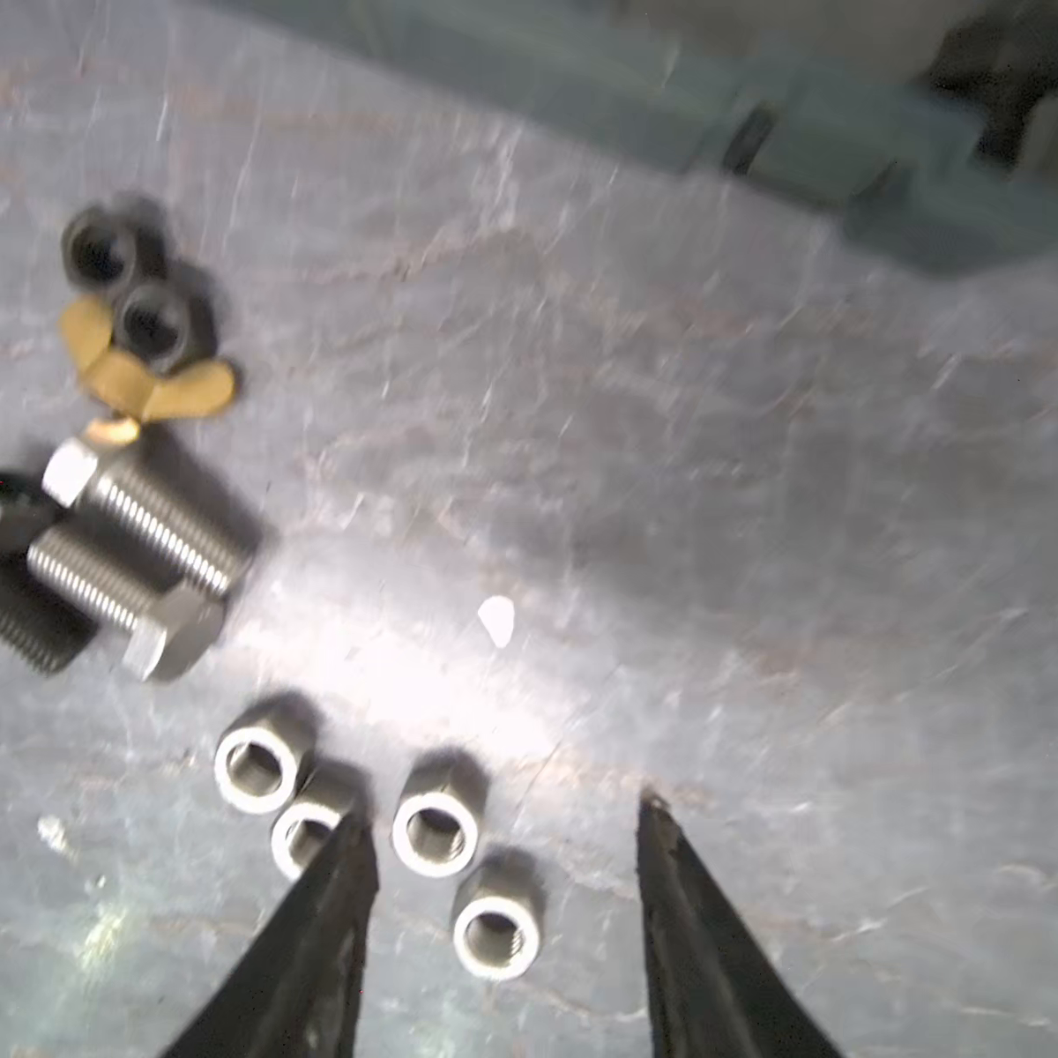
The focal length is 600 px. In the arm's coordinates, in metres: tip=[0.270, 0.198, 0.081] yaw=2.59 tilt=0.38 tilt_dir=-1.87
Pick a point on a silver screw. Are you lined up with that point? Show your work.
Silver screw: at (175, 619)
Spot straight below the gripper: (532, 680)
Offset right in the image ≈ -0.093 m
Offset up in the image ≈ 0.019 m
Image right, in the arm's axes = (cos(yaw), sin(yaw)) = (cos(2.59), sin(2.59)) = (-0.852, 0.524)
Image up, in the arm's axes = (-sin(yaw), cos(yaw)) = (-0.524, -0.852)
Move = offset right × image right + offset up × image up = -0.093 × (-0.852, 0.524) + 0.019 × (-0.524, -0.852) = (0.069, -0.065) m
Target = tip + move = (0.270, 0.198) + (0.069, -0.065) = (0.339, 0.133) m
Length of the move = √(0.069² + (-0.065)²) = 0.095 m
Lined up (within 0.02 m)? 0.095 ≥ 0.02, so no
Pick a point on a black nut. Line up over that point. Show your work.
Black nut: at (4, 512)
Spot straight below the gripper: (532, 680)
Offset right in the image ≈ -0.139 m
Offset up in the image ≈ 0.044 m
Image right, in the arm's axes = (cos(yaw), sin(yaw)) = (cos(2.59), sin(2.59)) = (-0.852, 0.524)
Image up, in the arm's axes = (-sin(yaw), cos(yaw)) = (-0.524, -0.852)
Move = offset right × image right + offset up × image up = -0.139 × (-0.852, 0.524) + 0.044 × (-0.524, -0.852) = (0.095, -0.110) m
Target = tip + move = (0.270, 0.198) + (0.095, -0.110) = (0.365, 0.088) m
Length of the move = √(0.095² + (-0.110)²) = 0.145 m
Lined up before moving (within 0.02 m)? 0.145 ≥ 0.02, so no
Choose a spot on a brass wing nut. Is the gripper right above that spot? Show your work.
Brass wing nut: at (192, 394)
Spot straight below the gripper: (532, 680)
Offset right in the image ≈ -0.091 m
Offset up in the image ≈ 0.074 m
Image right, in the arm's axes = (cos(yaw), sin(yaw)) = (cos(2.59), sin(2.59)) = (-0.852, 0.524)
Image up, in the arm's axes = (-sin(yaw), cos(yaw)) = (-0.524, -0.852)
Move = offset right × image right + offset up × image up = -0.091 × (-0.852, 0.524) + 0.074 × (-0.524, -0.852) = (0.039, -0.111) m
Target = tip + move = (0.270, 0.198) + (0.039, -0.111) = (0.309, 0.087) m
Length of the move = √(0.039² + (-0.111)²) = 0.118 m
Lined up (within 0.02 m)? 0.118 ≥ 0.02, so no
